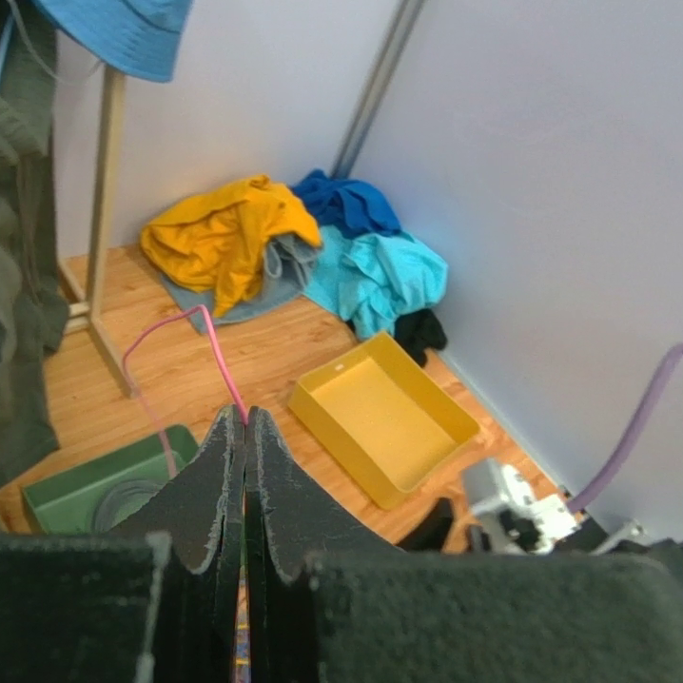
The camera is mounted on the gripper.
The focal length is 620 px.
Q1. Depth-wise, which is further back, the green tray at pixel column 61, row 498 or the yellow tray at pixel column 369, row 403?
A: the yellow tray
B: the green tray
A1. A

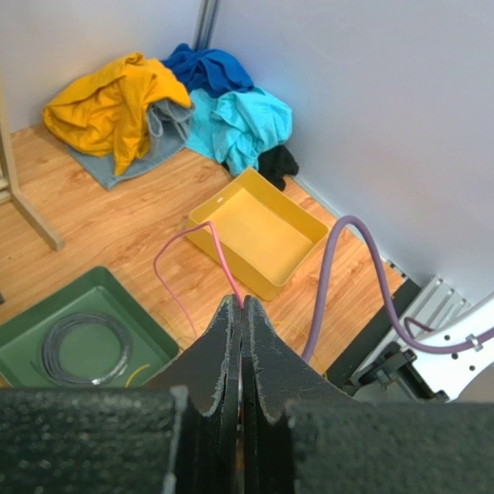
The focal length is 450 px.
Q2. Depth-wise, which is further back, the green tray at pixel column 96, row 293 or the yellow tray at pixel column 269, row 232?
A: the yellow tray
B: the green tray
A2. A

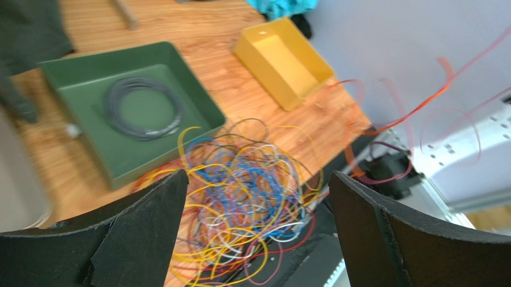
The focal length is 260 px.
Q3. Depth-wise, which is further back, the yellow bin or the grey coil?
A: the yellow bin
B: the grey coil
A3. A

